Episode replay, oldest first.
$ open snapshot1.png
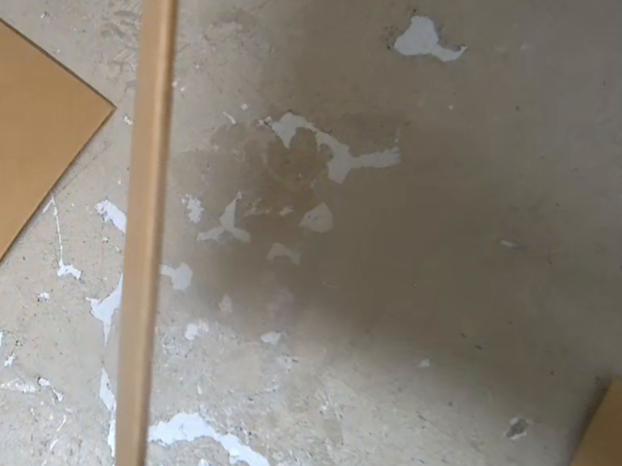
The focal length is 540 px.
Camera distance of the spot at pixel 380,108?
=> 29.8 cm
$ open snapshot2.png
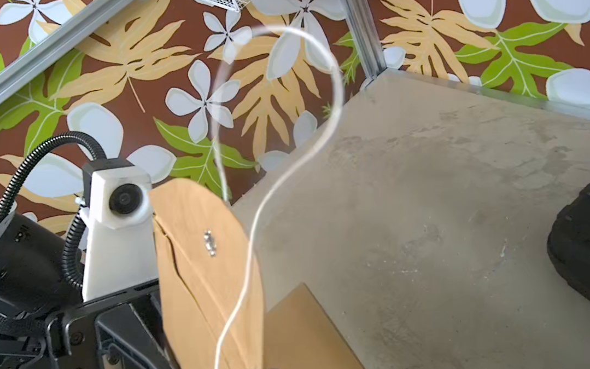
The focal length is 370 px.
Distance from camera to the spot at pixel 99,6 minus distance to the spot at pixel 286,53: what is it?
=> -24.1 cm
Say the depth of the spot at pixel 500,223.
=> 49.8 cm
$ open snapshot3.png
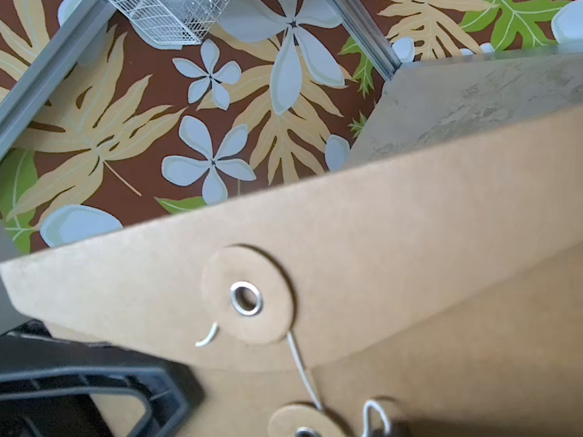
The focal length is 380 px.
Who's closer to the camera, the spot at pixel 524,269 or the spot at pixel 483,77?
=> The spot at pixel 524,269
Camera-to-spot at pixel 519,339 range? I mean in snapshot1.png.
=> 26.8 cm
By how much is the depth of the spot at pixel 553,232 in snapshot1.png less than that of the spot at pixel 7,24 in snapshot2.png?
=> 21.9 cm
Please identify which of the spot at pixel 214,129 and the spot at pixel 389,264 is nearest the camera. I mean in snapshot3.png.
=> The spot at pixel 389,264
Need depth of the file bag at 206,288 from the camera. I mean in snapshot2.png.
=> 14.5 cm
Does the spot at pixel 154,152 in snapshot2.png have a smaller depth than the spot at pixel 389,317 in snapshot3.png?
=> No
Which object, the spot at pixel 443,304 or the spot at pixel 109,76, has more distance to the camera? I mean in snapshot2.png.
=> The spot at pixel 109,76
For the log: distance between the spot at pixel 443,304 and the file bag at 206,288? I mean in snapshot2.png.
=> 38.8 cm
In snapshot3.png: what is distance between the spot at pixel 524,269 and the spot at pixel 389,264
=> 2.3 cm
